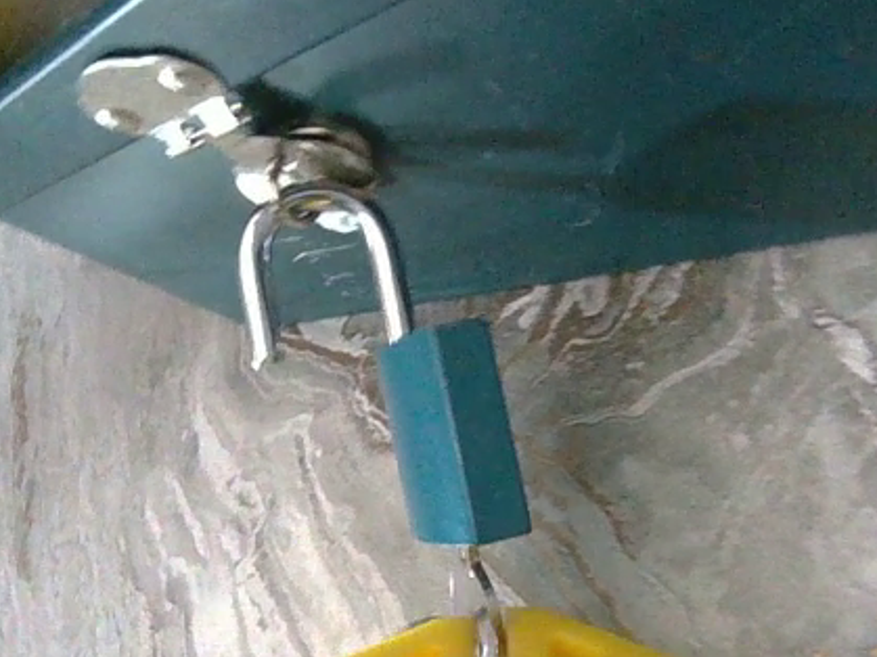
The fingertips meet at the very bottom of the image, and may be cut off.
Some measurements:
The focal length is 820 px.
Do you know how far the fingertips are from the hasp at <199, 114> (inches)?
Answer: 2.8 inches.
